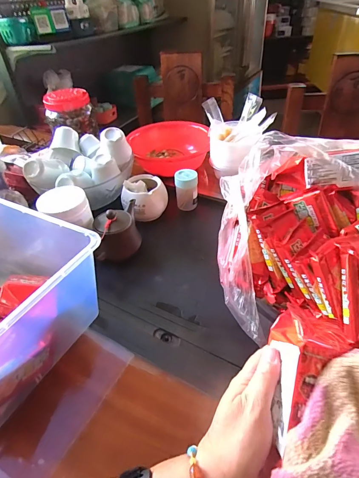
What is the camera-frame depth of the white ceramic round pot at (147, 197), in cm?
67.9
